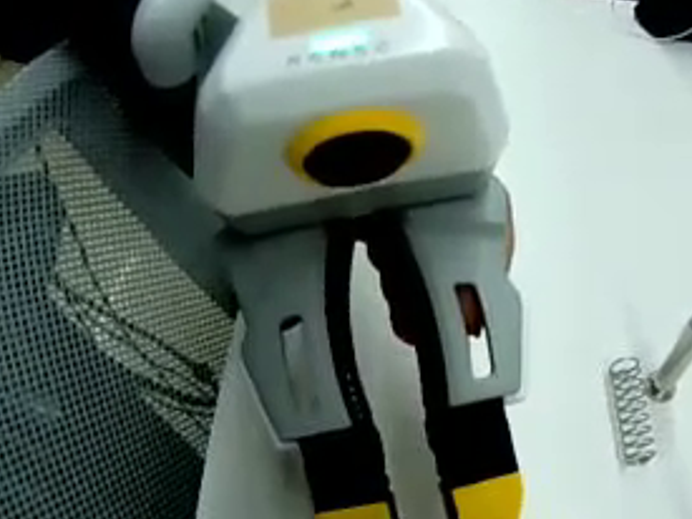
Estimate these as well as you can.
estimated depth of the surface at (222, 195) = 12.2 centimeters
the surface at (496, 505) distance from viewpoint = 12.9 centimeters
lens-to-surface at (371, 371) distance = 25.0 centimeters
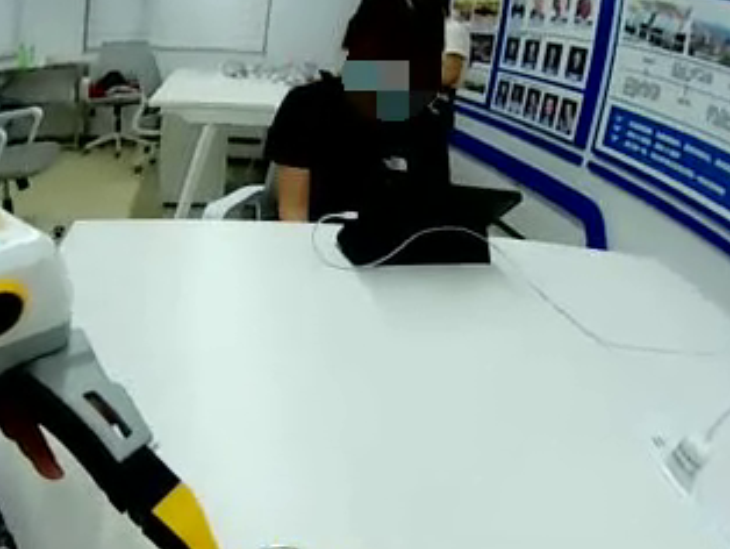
estimated depth of the surface at (82, 182) = 302.4 centimeters
the surface at (628, 43) distance from viewpoint = 222.9 centimeters
lens-to-surface at (38, 136) distance = 363.4 centimeters
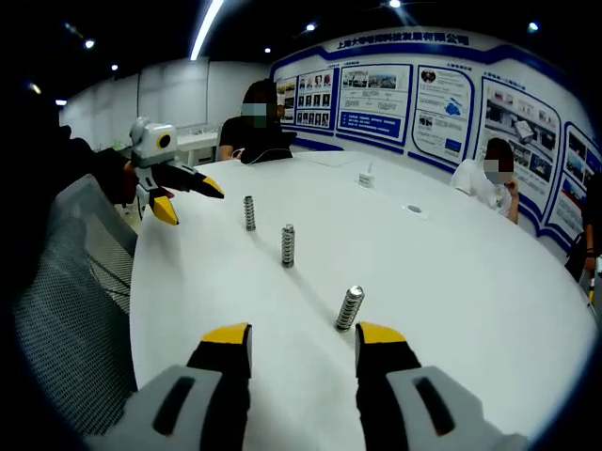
estimated depth of the surface at (419, 246) = 31.1 centimeters
the surface at (304, 253) distance from viewpoint = 28.1 centimeters
lens-to-surface at (297, 199) distance = 44.1 centimeters
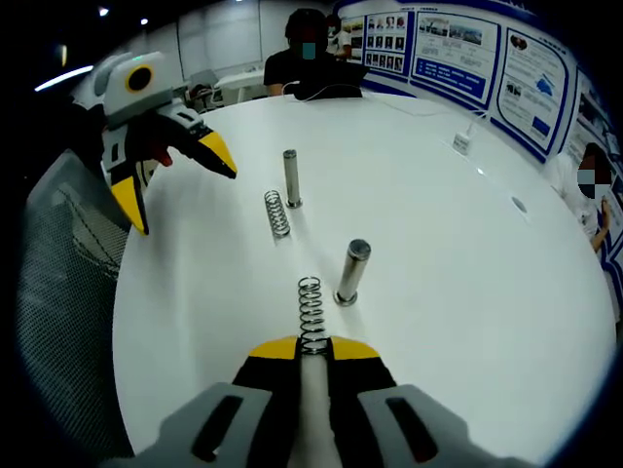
estimated depth of the surface at (301, 251) = 16.7 centimeters
the surface at (292, 220) distance from viewpoint = 18.9 centimeters
lens-to-surface at (308, 260) distance = 16.1 centimeters
